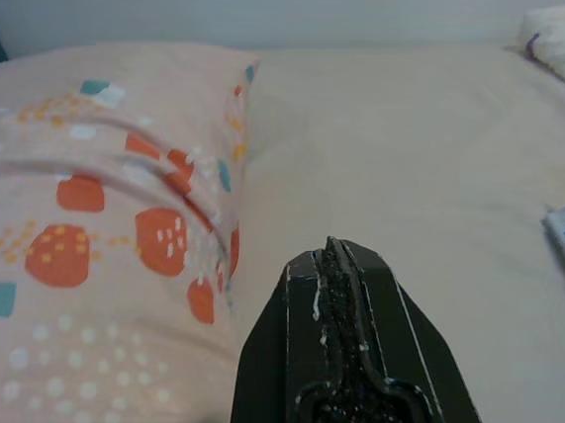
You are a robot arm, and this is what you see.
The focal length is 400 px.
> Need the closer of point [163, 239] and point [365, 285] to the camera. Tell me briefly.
Point [365, 285], I think.
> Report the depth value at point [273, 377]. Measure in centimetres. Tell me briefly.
Somewhere near 6.2 centimeters.
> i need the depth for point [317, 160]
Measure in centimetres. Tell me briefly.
37.3 centimeters.
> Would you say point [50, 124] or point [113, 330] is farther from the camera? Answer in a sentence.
Point [50, 124], it's more distant.
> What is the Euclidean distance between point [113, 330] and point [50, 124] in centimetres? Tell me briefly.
roughly 12.1 centimeters
